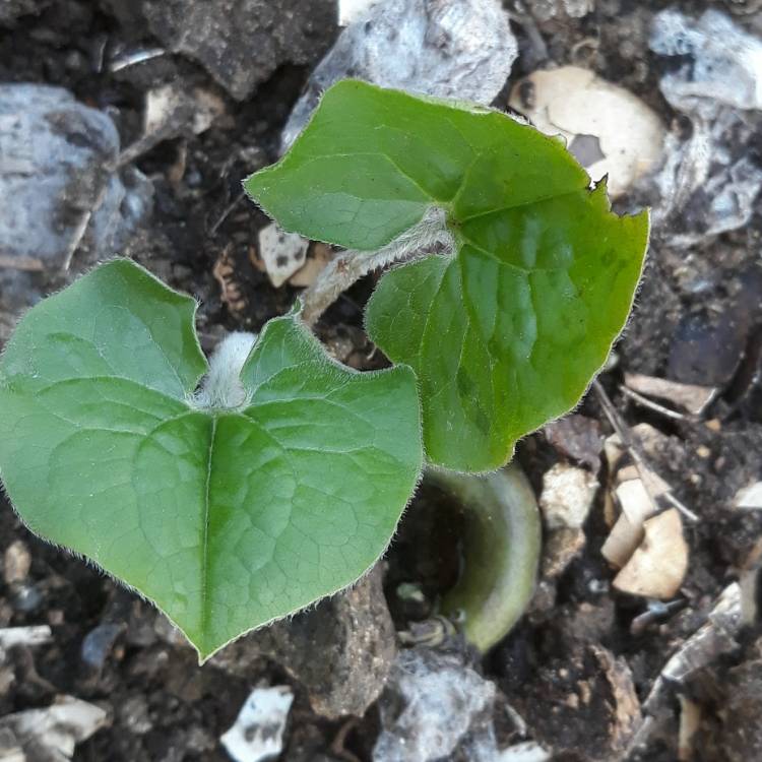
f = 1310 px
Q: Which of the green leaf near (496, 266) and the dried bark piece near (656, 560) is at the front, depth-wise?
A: green leaf
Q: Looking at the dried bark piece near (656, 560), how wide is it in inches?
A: 0.3
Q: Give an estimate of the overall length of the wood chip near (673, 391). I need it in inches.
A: 0.5
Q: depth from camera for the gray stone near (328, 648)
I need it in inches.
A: 6.3
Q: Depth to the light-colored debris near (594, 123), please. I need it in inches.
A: 6.8
